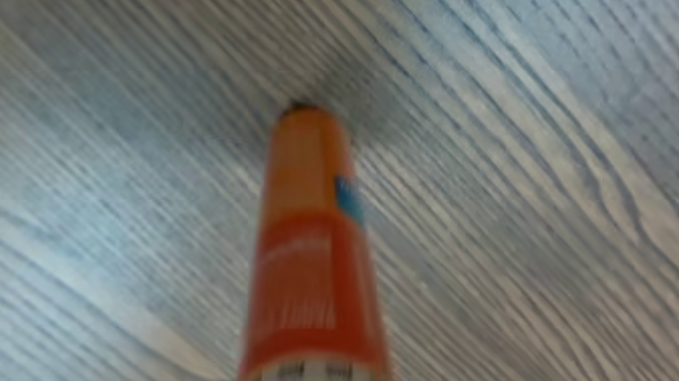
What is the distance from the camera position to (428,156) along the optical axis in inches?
8.59

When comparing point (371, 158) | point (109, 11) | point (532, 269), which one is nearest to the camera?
point (109, 11)

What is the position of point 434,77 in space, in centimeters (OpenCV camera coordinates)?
(2.8, -3.5, 20.7)

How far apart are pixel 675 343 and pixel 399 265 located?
0.105 m

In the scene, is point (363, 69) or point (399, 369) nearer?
point (363, 69)

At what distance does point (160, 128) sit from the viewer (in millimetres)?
209

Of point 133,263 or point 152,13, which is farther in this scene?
point 133,263

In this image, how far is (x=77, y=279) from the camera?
232 mm

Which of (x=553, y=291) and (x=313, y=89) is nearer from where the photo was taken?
(x=313, y=89)

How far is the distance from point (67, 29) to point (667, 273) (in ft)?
0.710

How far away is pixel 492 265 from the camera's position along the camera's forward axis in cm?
23.7

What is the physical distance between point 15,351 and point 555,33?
22.5 centimetres

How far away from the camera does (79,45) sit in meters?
0.196

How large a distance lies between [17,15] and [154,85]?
48mm

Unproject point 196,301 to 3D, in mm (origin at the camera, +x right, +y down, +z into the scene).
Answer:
(-53, 41, 238)

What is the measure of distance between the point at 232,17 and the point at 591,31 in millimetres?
107

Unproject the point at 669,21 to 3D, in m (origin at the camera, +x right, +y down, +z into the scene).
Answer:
(0.096, -0.050, 0.204)

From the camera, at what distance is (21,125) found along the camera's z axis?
0.206m

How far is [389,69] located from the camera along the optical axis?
205mm

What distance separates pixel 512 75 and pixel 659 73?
44mm

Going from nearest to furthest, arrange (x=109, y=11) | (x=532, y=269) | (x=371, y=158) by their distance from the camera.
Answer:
(x=109, y=11) < (x=371, y=158) < (x=532, y=269)

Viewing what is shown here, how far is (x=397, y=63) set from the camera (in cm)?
20.5

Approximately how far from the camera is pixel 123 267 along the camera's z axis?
23.1 cm
